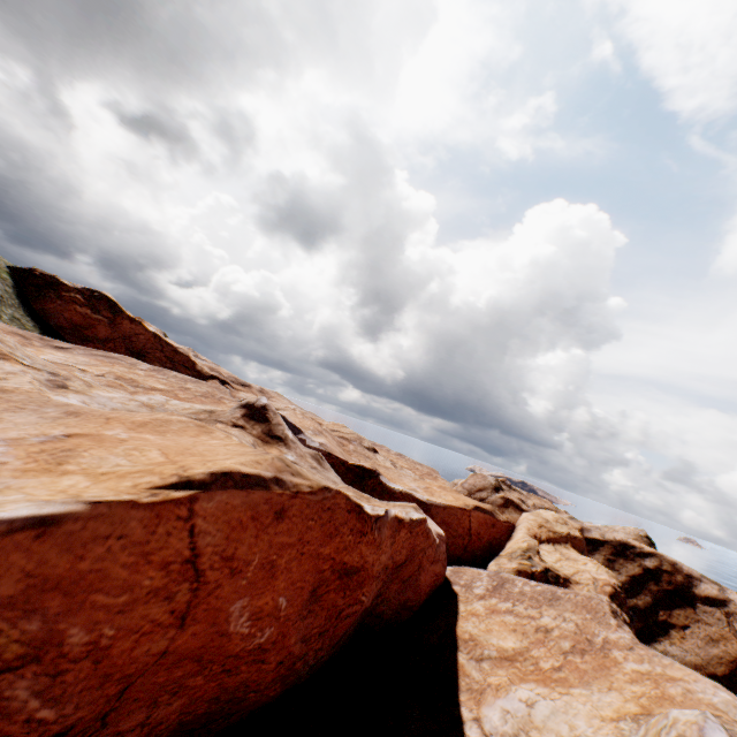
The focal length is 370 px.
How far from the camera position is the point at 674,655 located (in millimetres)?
33375

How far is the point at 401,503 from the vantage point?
20281 mm

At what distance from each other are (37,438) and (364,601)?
12663mm

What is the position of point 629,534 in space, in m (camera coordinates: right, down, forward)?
(31.28, 19.95, 44.19)

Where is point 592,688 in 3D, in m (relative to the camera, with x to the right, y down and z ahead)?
(9.28, 13.24, 15.27)

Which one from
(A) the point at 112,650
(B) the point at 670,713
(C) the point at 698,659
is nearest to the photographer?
(A) the point at 112,650

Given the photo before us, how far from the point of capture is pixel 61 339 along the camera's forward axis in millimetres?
42281

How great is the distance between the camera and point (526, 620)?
63.8 feet

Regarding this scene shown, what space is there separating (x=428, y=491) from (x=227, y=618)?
101 feet

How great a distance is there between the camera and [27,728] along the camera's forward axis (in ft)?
21.7

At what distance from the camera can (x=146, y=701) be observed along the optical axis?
8.61 m

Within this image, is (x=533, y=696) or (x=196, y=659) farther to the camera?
(x=533, y=696)

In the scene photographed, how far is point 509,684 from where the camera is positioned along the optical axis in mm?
15672

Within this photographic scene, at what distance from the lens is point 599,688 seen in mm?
15242

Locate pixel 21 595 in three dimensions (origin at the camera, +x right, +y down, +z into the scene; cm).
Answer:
(-558, 365, 592)

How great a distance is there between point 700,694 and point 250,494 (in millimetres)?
19023

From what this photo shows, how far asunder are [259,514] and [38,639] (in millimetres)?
4302

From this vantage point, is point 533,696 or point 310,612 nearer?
point 310,612

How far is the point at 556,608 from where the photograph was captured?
1988cm

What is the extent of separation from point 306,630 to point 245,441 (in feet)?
23.6

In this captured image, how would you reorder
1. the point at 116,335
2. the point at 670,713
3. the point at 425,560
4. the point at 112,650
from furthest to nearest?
the point at 116,335, the point at 425,560, the point at 670,713, the point at 112,650

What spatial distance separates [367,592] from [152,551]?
33.4ft
